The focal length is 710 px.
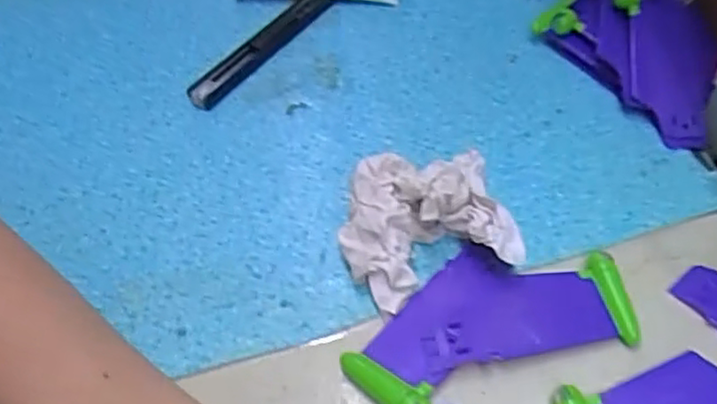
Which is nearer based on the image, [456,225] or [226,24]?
[456,225]

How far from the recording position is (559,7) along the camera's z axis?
0.393 meters

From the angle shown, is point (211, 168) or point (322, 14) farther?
point (322, 14)

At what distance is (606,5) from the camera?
1.254ft

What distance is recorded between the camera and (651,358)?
0.924 ft

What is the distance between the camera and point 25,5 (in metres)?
0.450

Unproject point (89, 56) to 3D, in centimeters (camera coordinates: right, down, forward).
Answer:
(-14.9, -8.1, 41.6)

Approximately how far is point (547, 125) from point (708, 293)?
12.0 cm

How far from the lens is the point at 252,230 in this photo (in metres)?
0.337

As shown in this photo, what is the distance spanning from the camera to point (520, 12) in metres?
0.421

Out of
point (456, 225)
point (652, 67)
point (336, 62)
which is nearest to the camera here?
point (456, 225)

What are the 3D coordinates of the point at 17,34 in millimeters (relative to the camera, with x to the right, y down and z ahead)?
(-195, -96, 431)

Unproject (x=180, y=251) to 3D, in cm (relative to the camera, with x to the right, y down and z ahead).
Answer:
(-8.0, 2.3, 33.1)

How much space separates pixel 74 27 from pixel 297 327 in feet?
0.806

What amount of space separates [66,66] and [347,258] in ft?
0.688

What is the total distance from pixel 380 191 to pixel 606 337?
116mm

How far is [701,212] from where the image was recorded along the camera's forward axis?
327 mm

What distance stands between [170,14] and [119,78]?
5.7cm

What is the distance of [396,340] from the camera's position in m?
0.290

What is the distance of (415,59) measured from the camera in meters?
0.401

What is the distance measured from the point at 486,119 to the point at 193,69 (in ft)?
0.543

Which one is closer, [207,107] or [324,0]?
[207,107]

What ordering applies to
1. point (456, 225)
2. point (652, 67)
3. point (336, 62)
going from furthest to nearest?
point (336, 62)
point (652, 67)
point (456, 225)
